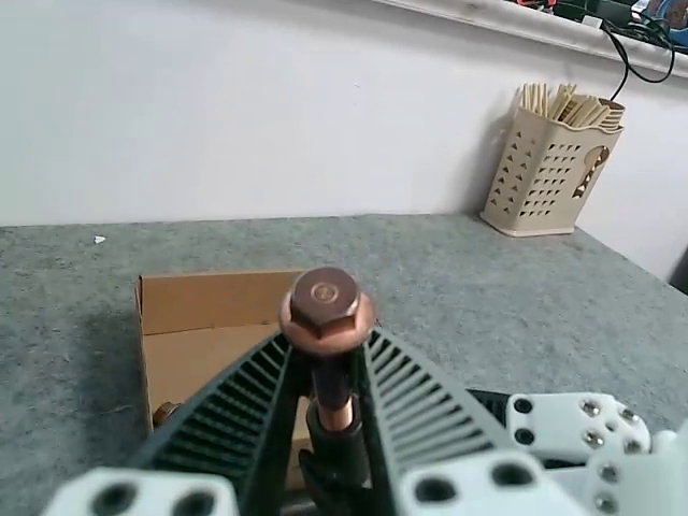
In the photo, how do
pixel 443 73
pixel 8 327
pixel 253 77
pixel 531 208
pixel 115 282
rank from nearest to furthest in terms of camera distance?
pixel 8 327 → pixel 115 282 → pixel 253 77 → pixel 443 73 → pixel 531 208

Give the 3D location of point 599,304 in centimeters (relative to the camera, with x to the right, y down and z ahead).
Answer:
(29.1, 5.4, 55.3)

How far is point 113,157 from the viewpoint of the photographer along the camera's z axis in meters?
0.45

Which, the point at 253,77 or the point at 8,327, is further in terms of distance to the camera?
the point at 253,77

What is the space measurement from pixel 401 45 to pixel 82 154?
13.06 inches

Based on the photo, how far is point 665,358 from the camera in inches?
19.16

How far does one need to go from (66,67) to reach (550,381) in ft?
1.57

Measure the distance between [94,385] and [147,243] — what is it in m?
0.18

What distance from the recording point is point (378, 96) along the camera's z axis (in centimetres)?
53.6

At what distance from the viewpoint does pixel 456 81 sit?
22.52 inches

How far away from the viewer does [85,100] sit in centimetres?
41.0

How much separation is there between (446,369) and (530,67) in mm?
420

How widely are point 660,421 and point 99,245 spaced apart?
1.658ft

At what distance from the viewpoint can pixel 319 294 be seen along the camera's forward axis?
11.5 cm

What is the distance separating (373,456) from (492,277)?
492 mm

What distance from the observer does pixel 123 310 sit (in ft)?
1.23

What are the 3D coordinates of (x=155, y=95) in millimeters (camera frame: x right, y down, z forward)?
(-167, -144, 433)

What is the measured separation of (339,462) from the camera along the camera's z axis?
5.95 inches

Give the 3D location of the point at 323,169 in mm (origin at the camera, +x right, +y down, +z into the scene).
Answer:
(-23, -101, 554)

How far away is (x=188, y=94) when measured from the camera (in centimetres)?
44.5

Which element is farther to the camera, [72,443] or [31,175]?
[31,175]

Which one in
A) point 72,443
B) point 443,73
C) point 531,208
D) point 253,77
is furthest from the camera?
point 531,208

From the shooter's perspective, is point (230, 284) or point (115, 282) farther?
point (115, 282)
